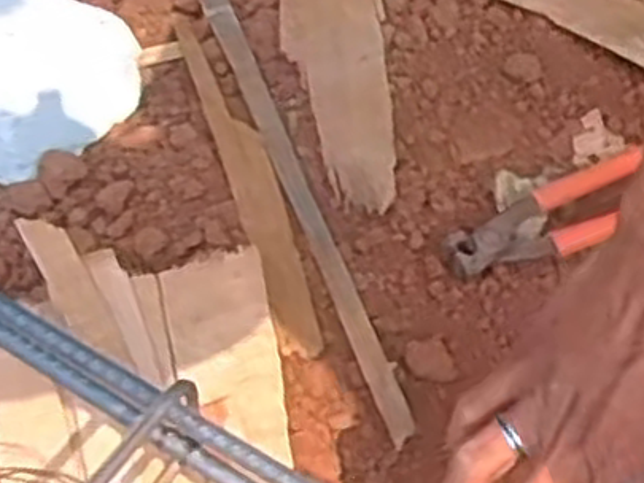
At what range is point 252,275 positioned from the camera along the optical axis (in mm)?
555

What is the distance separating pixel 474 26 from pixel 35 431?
40.8cm

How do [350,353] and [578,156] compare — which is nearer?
[350,353]

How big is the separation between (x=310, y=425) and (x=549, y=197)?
21.4 centimetres

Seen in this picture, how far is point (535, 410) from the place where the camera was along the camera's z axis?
43.7 centimetres

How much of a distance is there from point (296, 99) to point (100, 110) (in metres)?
0.131

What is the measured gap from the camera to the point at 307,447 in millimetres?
560

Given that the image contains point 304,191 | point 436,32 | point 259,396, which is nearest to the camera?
point 259,396

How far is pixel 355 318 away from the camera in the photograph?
601 millimetres

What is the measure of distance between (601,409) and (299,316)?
214mm

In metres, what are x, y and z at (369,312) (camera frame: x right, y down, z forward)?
(0.028, 0.041, 0.608)

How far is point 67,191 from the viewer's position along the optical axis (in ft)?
2.114

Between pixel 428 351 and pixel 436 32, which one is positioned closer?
pixel 428 351

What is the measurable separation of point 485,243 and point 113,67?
10.23 inches

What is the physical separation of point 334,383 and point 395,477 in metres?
0.060

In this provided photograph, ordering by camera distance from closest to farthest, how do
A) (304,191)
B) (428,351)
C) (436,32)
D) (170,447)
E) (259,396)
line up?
(170,447)
(259,396)
(428,351)
(304,191)
(436,32)

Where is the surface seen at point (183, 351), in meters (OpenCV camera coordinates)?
(-0.071, 0.057, 0.546)

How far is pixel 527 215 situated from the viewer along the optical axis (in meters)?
0.654

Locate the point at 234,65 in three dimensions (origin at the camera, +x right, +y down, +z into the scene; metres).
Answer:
(-0.061, -0.123, 0.739)

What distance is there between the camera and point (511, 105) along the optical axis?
711mm

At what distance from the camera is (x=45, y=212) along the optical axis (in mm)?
641

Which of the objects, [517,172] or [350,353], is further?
[517,172]

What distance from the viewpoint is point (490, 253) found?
2.084 ft
